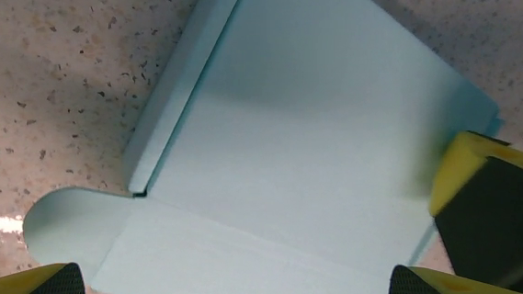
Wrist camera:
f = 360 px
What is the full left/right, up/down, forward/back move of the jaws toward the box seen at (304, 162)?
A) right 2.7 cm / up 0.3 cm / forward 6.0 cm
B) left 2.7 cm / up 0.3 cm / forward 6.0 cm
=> A
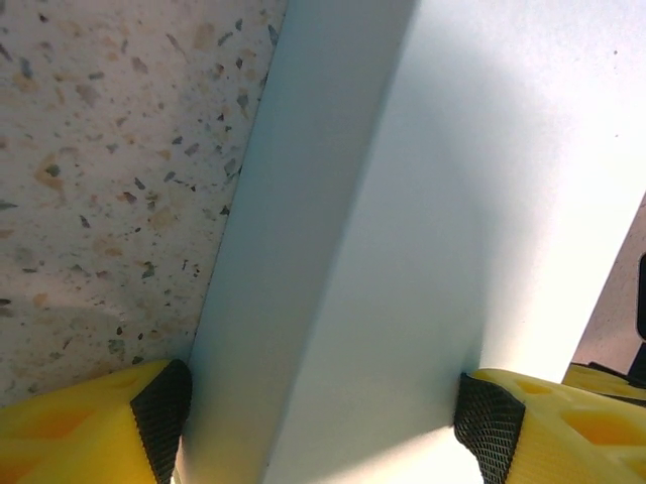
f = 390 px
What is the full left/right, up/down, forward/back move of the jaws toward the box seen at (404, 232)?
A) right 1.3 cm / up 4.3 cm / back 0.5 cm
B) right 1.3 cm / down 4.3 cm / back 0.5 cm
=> A
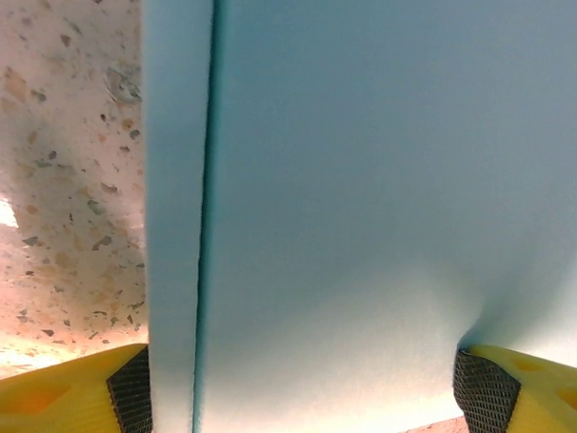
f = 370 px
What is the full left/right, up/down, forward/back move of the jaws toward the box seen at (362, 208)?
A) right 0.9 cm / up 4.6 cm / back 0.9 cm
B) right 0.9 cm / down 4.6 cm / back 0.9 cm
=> A
